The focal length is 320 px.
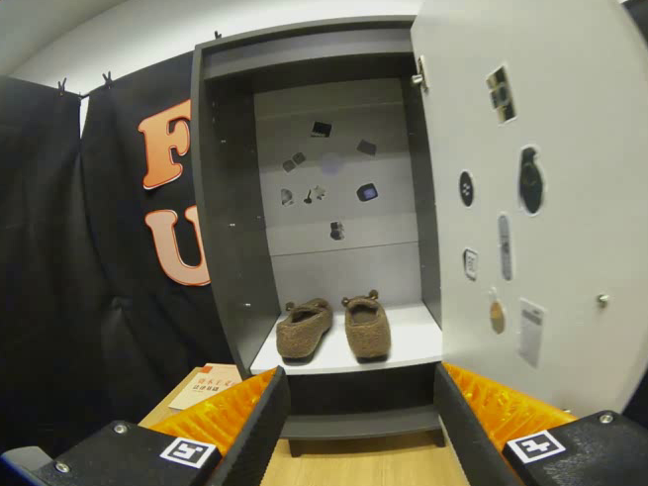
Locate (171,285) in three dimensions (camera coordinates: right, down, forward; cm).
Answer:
(-53.6, 17.0, 104.0)

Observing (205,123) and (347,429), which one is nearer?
(205,123)

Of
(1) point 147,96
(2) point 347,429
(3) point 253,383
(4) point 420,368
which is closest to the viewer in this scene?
(3) point 253,383

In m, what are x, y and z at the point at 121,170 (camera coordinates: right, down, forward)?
(-0.753, -0.293, 0.996)

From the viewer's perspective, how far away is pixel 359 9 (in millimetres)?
932

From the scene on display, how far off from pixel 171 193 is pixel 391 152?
2.354ft

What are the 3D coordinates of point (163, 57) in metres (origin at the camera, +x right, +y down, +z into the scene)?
(-0.678, -0.837, 0.983)

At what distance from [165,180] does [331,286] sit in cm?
69.1

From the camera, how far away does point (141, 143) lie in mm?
974

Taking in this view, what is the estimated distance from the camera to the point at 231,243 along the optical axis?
54.3 centimetres

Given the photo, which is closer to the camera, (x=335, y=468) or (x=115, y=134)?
(x=335, y=468)

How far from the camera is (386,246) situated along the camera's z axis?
72.7 centimetres

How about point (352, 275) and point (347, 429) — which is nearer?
point (347, 429)

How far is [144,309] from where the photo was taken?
1059 mm

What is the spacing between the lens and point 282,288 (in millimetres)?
769

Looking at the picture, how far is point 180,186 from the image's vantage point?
3.201 feet

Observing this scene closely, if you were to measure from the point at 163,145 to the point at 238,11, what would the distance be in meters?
0.726

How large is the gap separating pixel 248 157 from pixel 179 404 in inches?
27.08

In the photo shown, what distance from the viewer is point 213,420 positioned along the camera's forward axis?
100 mm

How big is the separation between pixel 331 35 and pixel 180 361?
124.9 cm

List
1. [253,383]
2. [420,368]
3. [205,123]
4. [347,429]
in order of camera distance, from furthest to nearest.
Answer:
[420,368] > [347,429] > [205,123] > [253,383]

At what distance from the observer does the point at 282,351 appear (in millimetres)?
511

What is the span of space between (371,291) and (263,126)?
1.702ft
